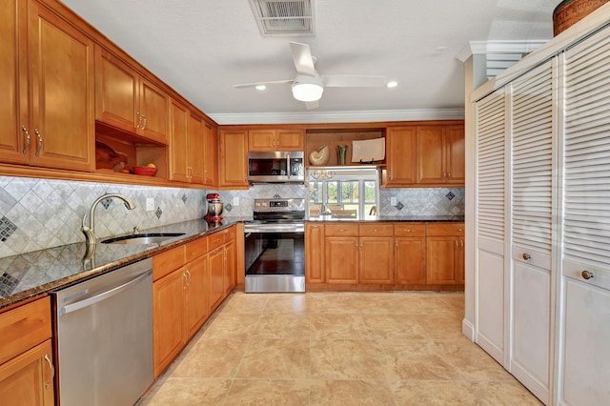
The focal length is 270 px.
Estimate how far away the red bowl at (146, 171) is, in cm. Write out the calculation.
Opposite edges: (131, 169), (156, 172)
Physical size ≈ 21.2 cm
Size in the image = √((156 − 131)² + (172 − 169)²) = 25 px
Depth = focal length × physical size / size in the image = 270 × 21.2 / 25 = 229.0 cm
